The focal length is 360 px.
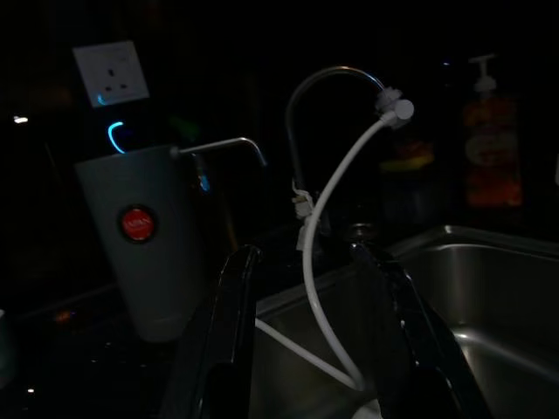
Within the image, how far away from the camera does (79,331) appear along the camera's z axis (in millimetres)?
522

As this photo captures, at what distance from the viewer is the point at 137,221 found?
413mm

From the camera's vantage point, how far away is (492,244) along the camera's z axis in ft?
1.945

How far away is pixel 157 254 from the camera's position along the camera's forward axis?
430mm

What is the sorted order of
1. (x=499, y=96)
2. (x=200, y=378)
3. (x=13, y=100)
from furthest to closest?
(x=499, y=96)
(x=13, y=100)
(x=200, y=378)

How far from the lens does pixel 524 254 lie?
1.774 feet

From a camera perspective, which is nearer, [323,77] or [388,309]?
[388,309]

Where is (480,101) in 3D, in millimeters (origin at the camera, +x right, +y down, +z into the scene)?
(353, -188, 634)

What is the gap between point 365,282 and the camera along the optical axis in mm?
93

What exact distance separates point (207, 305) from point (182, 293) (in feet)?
1.325

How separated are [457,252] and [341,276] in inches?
8.43

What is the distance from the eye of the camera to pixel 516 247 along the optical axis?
22.07 inches

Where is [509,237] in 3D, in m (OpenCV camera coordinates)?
(0.370, 0.051, 0.579)

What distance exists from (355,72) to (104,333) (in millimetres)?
534

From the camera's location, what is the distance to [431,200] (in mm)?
689

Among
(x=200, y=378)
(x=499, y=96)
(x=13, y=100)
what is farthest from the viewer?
(x=499, y=96)

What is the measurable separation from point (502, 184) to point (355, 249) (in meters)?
0.653

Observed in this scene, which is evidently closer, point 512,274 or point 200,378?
point 200,378

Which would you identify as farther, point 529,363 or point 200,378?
point 529,363

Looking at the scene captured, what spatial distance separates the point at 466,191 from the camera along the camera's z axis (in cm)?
68.2

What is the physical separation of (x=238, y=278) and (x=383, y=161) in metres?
0.657

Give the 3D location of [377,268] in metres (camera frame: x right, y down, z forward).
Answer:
(0.023, 0.015, 0.088)

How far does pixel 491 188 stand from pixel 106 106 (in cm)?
66.4
